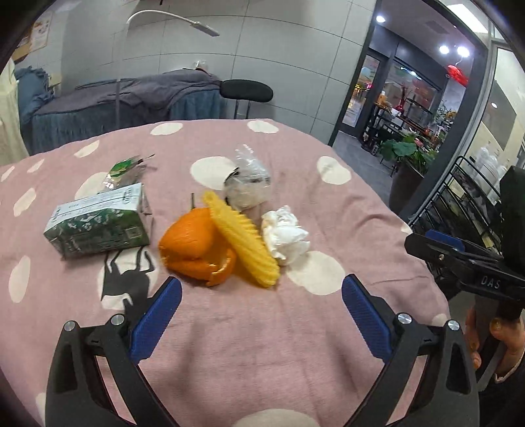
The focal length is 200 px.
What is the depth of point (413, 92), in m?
2.765
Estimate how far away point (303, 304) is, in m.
0.173
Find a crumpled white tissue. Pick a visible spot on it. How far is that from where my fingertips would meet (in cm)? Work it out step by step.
Where the fingertips would meet: at (262, 273), depth ≈ 13.1 cm
Crumpled white tissue: at (285, 235), depth ≈ 20.4 cm
Ahead = object depth - fingertip depth = 20.4 - 13.1 = 7.3 cm
Right of the fingertips ≈ 2.3 cm
Down from the fingertips ≈ -2.0 cm
Straight-line distance = √(ahead² + right² + down²) = √(7.3² + 2.3² + (-2.0)²) = 7.9 cm
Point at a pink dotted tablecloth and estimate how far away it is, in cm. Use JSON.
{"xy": [249, 344], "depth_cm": 12.9}
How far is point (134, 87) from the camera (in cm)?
57.1
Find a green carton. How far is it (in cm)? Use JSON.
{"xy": [98, 223], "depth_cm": 13.2}
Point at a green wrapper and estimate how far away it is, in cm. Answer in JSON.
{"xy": [122, 171], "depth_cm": 20.7}
